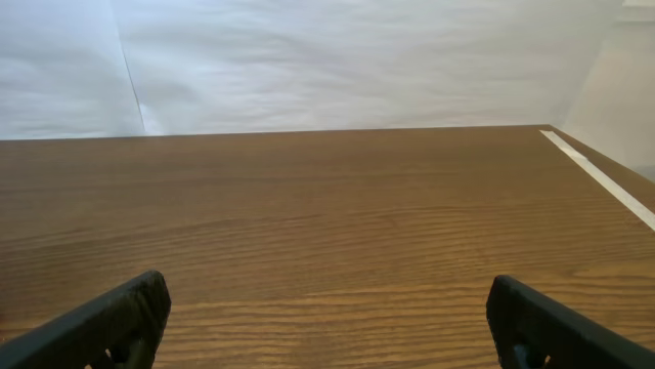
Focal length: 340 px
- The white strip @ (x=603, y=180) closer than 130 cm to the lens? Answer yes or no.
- Yes
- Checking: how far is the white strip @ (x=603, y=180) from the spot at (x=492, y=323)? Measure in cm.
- 57.1 cm
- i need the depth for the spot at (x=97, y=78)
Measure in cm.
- 54.5 cm
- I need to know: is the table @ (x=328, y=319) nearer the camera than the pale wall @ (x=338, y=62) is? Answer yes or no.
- Yes
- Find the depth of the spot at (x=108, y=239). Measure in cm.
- 37.5 cm
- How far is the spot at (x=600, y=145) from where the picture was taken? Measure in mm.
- 758 mm
